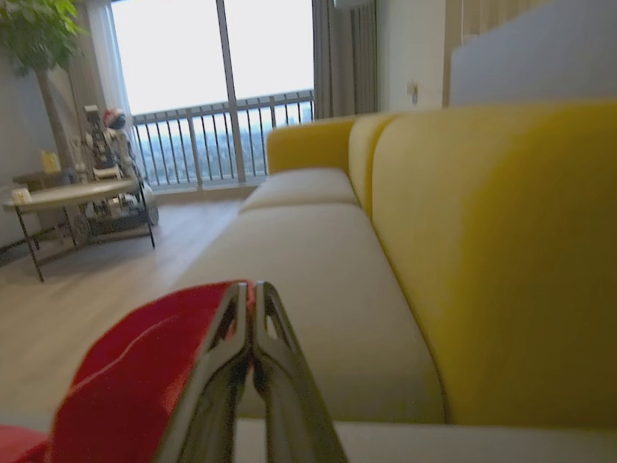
pixel of the low table: <69, 197>
depth of the yellow sofa at <549, 263>: 45 cm.
